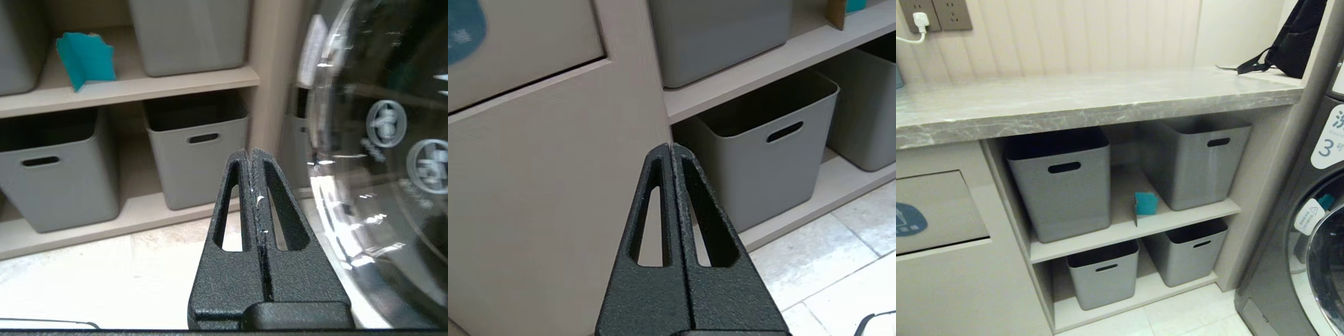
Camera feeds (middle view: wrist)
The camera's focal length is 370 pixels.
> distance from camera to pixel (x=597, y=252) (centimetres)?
61.1 centimetres
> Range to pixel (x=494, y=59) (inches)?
14.7 inches
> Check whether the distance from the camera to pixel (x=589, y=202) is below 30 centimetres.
no
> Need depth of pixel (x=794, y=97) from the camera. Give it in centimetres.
82.4 centimetres
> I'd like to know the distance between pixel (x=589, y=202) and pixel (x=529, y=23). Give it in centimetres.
26.3 centimetres
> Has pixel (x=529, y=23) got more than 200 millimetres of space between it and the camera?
yes
